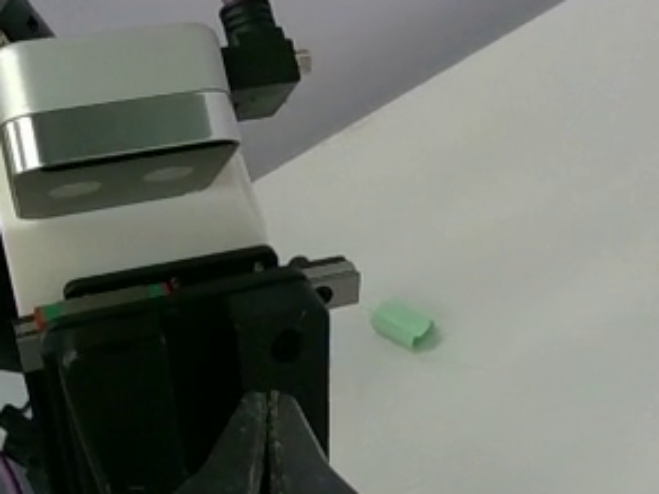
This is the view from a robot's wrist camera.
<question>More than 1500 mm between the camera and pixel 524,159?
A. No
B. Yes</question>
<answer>A</answer>
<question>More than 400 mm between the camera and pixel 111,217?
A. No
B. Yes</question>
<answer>A</answer>
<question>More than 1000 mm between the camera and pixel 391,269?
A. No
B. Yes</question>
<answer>A</answer>
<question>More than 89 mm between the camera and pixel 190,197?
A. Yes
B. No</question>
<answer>A</answer>
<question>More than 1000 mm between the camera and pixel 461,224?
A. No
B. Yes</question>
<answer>A</answer>
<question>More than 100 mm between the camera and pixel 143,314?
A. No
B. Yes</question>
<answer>B</answer>
